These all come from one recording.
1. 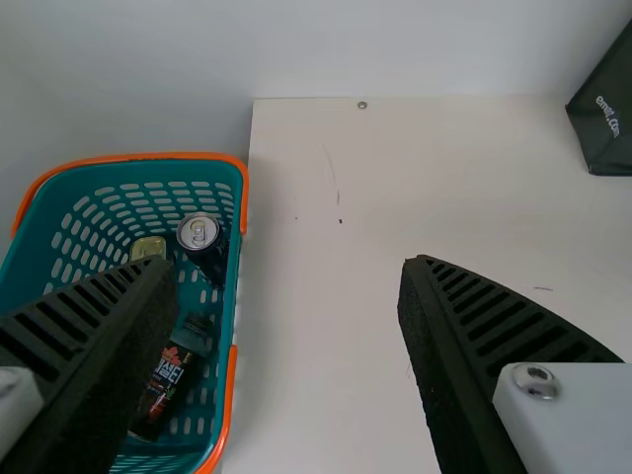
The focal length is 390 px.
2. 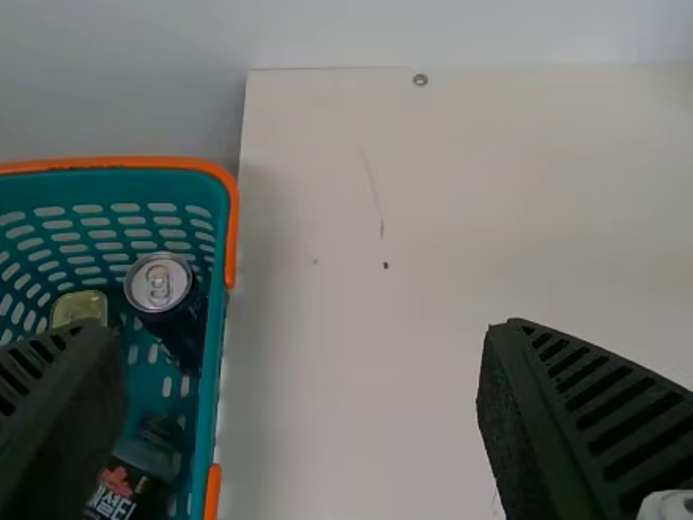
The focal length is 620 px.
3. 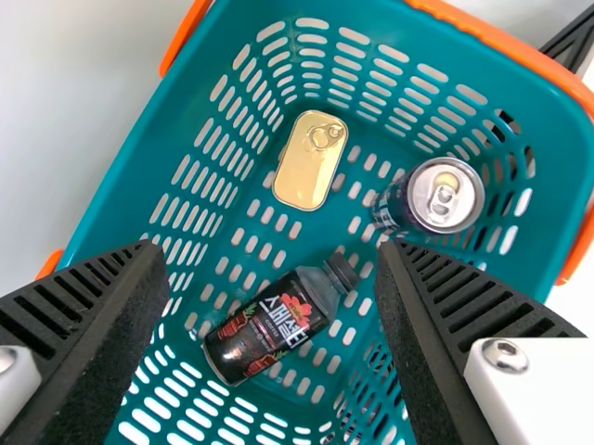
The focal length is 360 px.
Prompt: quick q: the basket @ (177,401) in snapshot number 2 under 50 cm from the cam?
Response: no

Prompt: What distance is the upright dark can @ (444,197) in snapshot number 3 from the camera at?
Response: The depth is 25.7 cm.

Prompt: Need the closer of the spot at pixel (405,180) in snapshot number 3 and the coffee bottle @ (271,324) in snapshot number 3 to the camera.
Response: The nearer one is the spot at pixel (405,180) in snapshot number 3.

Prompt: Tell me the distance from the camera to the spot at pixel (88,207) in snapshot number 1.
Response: Around 53.7 cm.

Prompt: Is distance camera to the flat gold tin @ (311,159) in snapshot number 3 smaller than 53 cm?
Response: yes

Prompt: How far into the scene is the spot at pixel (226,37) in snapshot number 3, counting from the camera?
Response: That's 24.4 cm.

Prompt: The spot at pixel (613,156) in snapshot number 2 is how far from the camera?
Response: It's 55.0 cm away.

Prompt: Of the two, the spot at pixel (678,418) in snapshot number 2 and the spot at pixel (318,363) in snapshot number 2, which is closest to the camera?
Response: It's the spot at pixel (678,418) in snapshot number 2.

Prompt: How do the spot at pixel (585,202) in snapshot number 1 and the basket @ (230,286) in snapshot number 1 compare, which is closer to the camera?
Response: The basket @ (230,286) in snapshot number 1 is nearer the lens.

